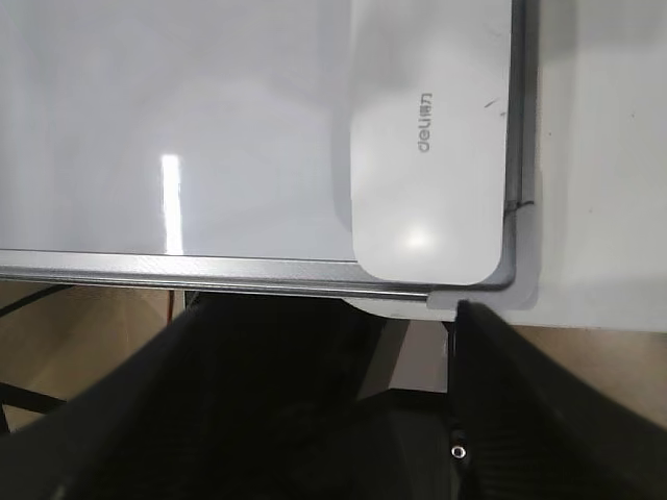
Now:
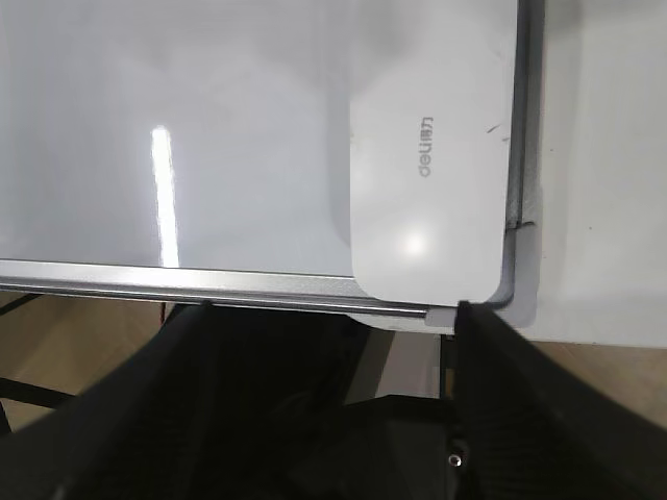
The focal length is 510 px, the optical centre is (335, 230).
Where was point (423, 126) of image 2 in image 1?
[422, 102]
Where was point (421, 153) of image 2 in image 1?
[420, 128]
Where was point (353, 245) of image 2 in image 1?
[354, 224]
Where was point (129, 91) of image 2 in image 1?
[138, 81]
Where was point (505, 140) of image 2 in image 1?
[503, 114]
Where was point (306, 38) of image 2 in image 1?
[309, 26]
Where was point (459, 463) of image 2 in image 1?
[462, 454]
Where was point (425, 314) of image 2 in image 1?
[427, 297]
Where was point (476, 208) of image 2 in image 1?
[475, 184]
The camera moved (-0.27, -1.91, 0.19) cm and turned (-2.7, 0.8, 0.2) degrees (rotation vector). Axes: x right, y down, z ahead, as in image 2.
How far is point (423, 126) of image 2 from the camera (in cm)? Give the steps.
Match in image 1: (422, 102)
Lens distortion: small
With the camera's turn undone = (422, 102) rotated by (2.7, -0.8, -0.2) degrees = (415, 76)
Disparity in y = 76 - 126 = -50 px
Pixels from centre = 76 - 230 = -154 px
Depth = (focal length * move down - pixels from centre * move ahead) / disparity = (510 * (-1.91) - (-154) * 0.19) / (-50) = (-974.1 - (-29.26)) / (-50) = -944.84 / (-50) = 18.9 cm
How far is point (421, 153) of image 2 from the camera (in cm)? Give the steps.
Match in image 1: (420, 128)
Lens distortion: small
With the camera's turn undone = (420, 128) rotated by (2.7, -0.8, -0.2) degrees = (413, 103)
Disparity in y = 103 - 153 = -50 px
Pixels from centre = 103 - 230 = -127 px
Depth = (focal length * move down - pixels from centre * move ahead) / disparity = (510 * (-1.91) - (-127) * 0.19) / (-50) = (-974.1 - (-24.13)) / (-50) = -949.97 / (-50) = 19.0 cm
